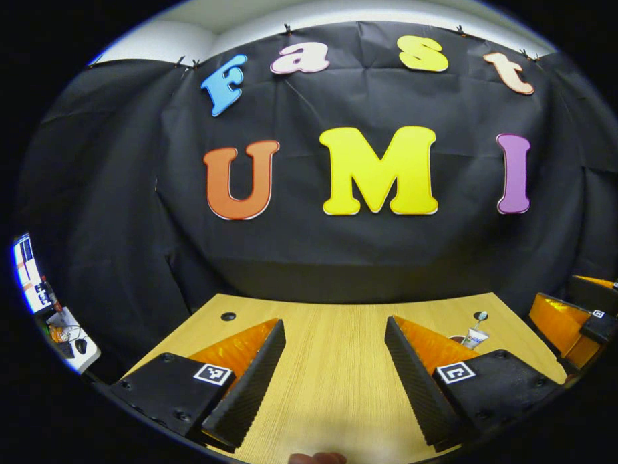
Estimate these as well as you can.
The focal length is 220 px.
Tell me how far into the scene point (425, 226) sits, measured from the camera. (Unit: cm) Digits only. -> 33.2
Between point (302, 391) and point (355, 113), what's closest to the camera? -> point (302, 391)
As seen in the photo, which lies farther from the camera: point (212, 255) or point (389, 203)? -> point (212, 255)
